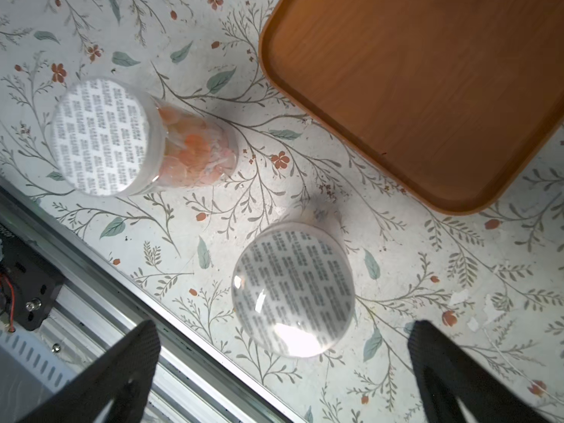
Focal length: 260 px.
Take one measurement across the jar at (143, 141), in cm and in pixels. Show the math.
Physical size ≈ 5.3 cm
Opposite edges: (122, 195), (160, 100)
Size in pixels = √((160 − 122)² + (195 − 100)²) = 102 px
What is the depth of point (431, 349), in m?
0.082
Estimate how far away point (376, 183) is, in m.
0.217
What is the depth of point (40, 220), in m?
0.277
